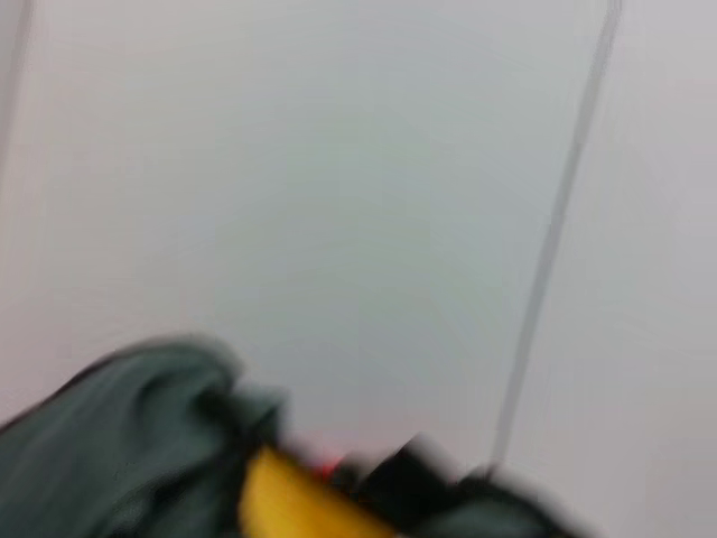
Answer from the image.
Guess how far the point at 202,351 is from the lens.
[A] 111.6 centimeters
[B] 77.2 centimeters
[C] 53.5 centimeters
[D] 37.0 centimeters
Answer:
D
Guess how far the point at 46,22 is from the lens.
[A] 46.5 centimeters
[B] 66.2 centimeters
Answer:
A
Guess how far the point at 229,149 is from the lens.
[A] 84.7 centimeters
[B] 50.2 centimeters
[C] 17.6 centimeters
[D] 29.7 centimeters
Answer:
B
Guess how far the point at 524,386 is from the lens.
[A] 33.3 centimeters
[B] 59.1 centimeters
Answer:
B
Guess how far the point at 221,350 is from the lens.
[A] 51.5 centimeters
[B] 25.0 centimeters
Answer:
A
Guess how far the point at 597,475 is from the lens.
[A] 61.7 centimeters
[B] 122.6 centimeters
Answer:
A
